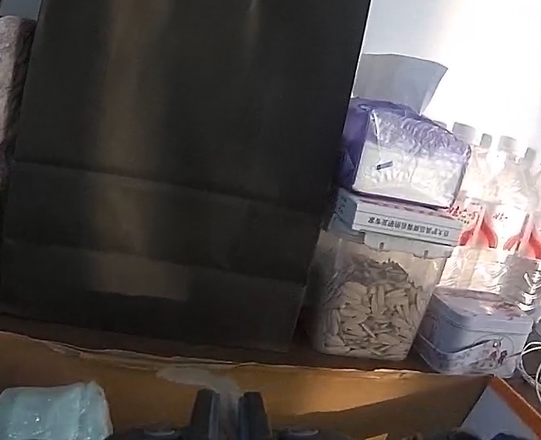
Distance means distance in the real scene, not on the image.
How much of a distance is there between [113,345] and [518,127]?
1.593ft

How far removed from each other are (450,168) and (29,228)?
1.128 feet

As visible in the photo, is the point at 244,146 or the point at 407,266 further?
the point at 407,266

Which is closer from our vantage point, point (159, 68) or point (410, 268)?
point (159, 68)

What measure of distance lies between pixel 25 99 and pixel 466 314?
0.418 metres

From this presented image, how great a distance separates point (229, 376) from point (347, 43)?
10.51 inches

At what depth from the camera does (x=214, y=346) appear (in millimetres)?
473

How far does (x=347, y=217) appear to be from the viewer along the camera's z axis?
44.2cm

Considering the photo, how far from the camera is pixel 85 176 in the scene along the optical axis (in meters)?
0.433

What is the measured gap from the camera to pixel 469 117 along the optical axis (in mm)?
594

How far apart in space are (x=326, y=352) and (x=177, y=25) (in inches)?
11.90

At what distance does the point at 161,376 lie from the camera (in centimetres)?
29.6

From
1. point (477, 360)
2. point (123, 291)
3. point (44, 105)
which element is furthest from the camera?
point (477, 360)

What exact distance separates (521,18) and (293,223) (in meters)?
0.365

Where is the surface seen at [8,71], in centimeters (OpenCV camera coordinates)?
(-20.2, -11.9, 40.9)

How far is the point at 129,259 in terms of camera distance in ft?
1.487

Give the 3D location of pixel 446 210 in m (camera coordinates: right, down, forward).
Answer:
(0.148, -0.009, 0.472)

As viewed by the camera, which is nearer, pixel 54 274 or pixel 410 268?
pixel 54 274

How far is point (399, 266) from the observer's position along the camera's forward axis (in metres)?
0.486

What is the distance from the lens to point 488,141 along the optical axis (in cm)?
58.3

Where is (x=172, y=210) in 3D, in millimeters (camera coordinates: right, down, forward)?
(-77, -8, 452)

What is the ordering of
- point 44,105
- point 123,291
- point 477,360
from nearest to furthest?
point 44,105 < point 123,291 < point 477,360

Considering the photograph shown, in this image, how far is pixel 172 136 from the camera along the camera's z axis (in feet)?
1.442
